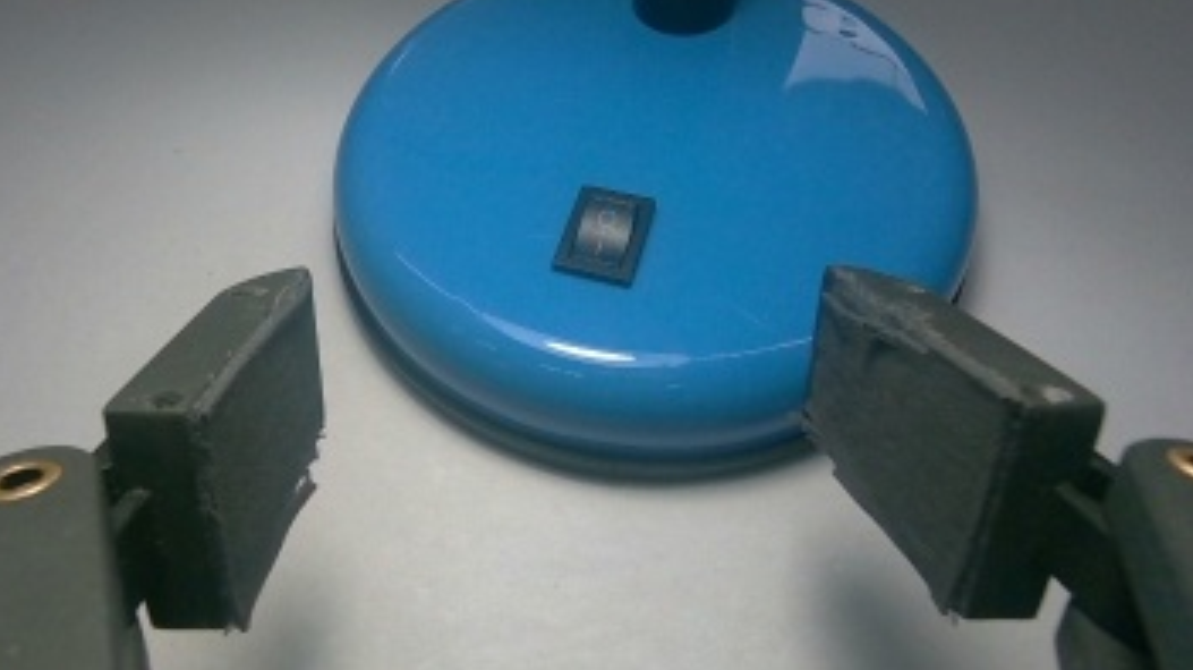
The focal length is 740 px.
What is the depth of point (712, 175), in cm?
14.9
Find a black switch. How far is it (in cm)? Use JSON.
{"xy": [603, 232], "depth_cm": 14.0}
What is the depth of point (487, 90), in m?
0.165
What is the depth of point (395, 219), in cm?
14.9
